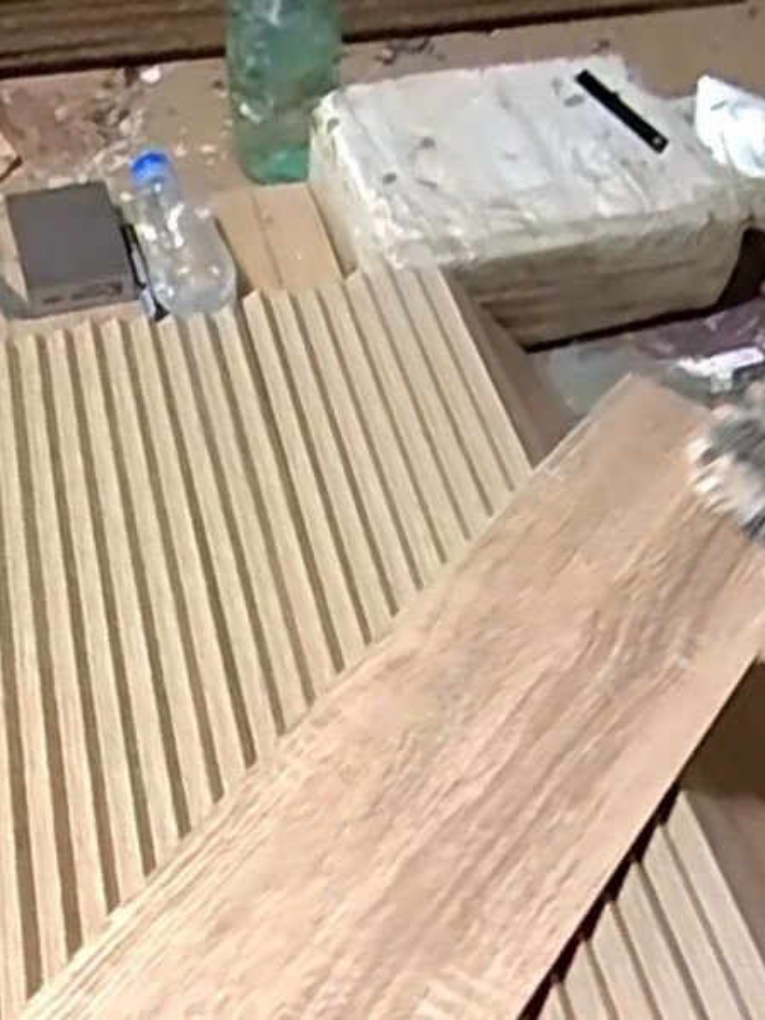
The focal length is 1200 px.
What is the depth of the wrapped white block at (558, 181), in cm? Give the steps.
Edge pixels: (327, 228), (737, 178)
Physical span ≈ 29.5 cm
Apparent span = sqrt((737 - 327)^2 + (228 - 178)^2) = 413 px
Depth = focal length * physical span / apparent span = 1200 * 29.5 / 413 = 85.7 cm
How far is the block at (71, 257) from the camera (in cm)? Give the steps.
Edge pixels: (59, 186), (82, 309)
Physical span ≈ 8.4 cm
Apparent span = sqrt((82 - 59)^2 + (309 - 186)^2) = 125 px
Depth = focal length * physical span / apparent span = 1200 * 8.4 / 125 = 80.6 cm
